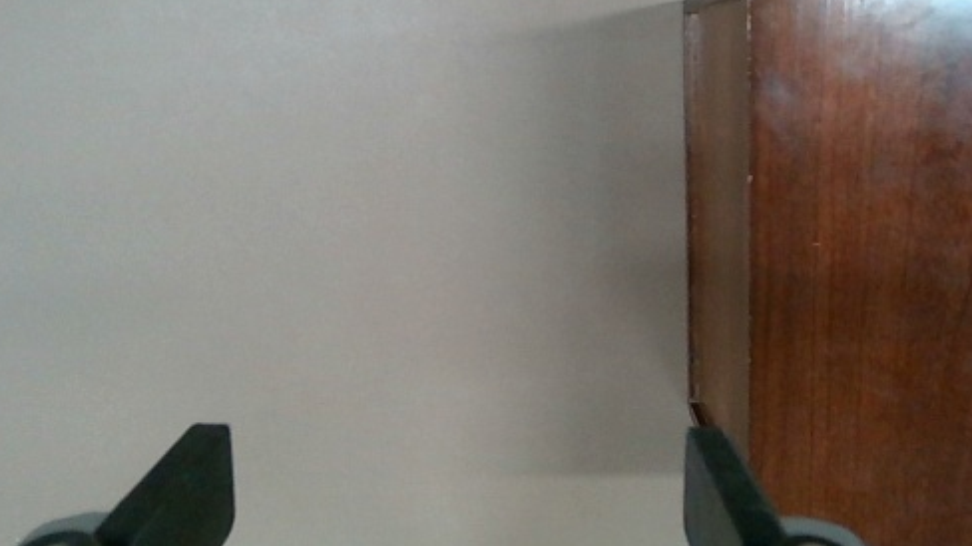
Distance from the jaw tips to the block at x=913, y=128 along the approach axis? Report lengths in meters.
0.258 m

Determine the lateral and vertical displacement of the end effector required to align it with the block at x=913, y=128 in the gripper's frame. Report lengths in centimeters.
23.0 cm right / 6.6 cm up

